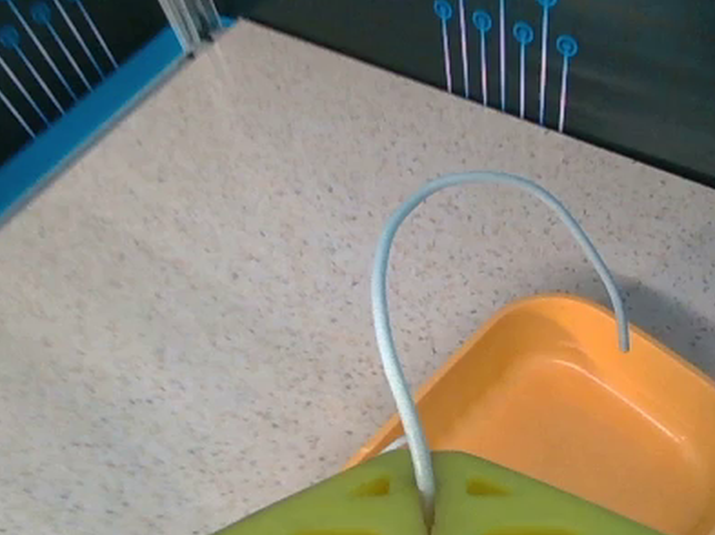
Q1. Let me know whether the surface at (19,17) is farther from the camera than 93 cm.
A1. no

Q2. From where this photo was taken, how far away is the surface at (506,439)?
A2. ~44.3 cm

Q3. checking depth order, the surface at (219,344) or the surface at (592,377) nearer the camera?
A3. the surface at (592,377)

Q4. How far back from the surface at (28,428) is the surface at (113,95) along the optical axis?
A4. ~22.5 cm

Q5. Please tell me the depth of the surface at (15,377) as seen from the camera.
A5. ~54.7 cm

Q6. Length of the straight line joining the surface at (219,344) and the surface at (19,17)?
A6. ~36.4 cm

